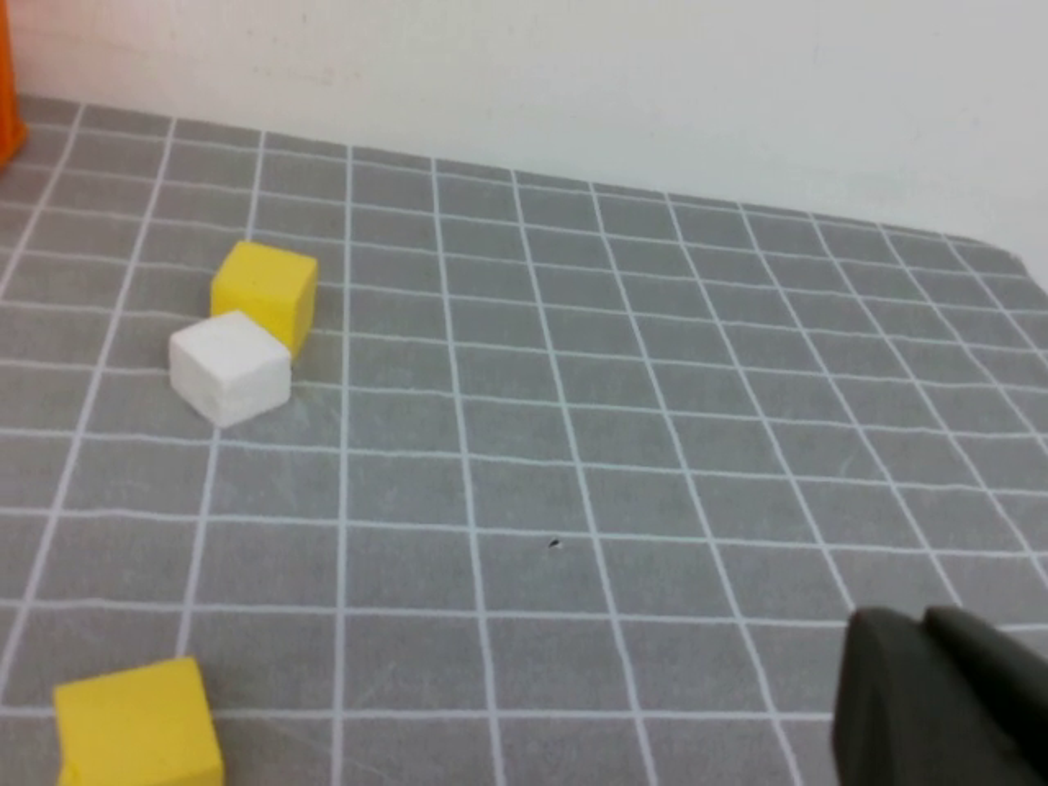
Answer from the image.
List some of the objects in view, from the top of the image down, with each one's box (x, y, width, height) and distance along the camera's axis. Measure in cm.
1. yellow cube: [211, 241, 107, 116], 40.2 cm
2. white cube: [169, 311, 122, 116], 37.1 cm
3. yellow cube: [54, 658, 170, 128], 25.1 cm

